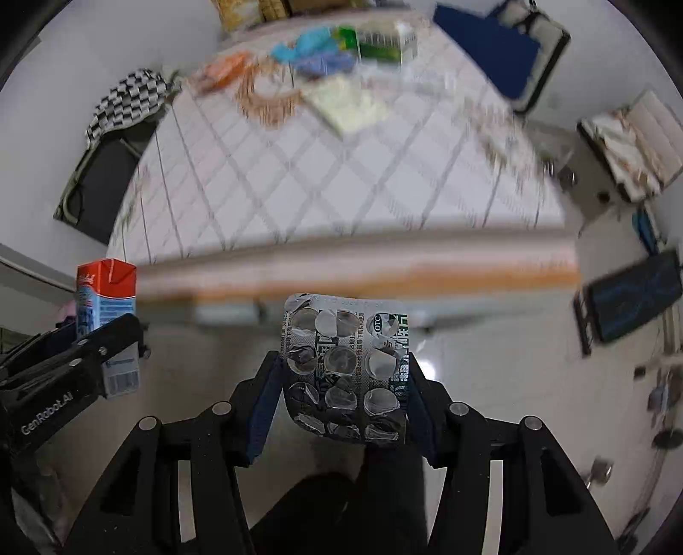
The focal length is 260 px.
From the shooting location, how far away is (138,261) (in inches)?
10.84

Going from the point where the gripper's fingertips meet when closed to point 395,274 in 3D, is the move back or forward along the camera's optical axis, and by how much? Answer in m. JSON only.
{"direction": "forward", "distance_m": 0.083}

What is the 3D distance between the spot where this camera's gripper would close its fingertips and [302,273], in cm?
11.5

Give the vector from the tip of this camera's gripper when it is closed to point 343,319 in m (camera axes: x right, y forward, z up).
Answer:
(0.000, -0.030, 0.026)

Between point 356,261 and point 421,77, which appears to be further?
point 421,77

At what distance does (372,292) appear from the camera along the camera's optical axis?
0.212 meters

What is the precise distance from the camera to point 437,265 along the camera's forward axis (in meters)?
0.208

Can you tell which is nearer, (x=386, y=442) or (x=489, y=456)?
(x=489, y=456)

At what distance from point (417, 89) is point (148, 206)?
41.8 cm

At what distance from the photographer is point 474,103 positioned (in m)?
0.249

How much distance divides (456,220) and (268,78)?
1.319ft

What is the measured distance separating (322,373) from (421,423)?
1.59 inches

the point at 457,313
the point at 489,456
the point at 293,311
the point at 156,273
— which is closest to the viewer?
the point at 489,456

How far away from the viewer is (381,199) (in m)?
0.232

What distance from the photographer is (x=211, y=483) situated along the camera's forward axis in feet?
0.141

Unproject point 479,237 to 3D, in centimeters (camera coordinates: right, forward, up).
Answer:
(12.3, 20.7, 4.7)

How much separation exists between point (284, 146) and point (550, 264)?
31.1 centimetres

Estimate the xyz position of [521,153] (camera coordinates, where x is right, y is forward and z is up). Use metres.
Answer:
(0.208, 0.220, 0.158)

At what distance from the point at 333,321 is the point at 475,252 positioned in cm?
16.5

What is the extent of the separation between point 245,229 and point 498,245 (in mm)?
243

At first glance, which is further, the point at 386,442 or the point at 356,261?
the point at 356,261

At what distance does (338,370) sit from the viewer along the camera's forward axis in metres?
0.094

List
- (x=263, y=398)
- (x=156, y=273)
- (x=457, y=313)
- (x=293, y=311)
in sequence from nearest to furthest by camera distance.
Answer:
(x=263, y=398)
(x=293, y=311)
(x=457, y=313)
(x=156, y=273)

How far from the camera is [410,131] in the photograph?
0.249 m

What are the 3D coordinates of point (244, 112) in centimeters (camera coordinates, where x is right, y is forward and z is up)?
(-14.5, 31.4, 26.9)

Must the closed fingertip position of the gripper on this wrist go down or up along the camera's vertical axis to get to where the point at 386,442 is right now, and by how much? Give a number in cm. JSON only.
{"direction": "down", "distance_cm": 2.5}

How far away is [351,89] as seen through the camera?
28.7 centimetres
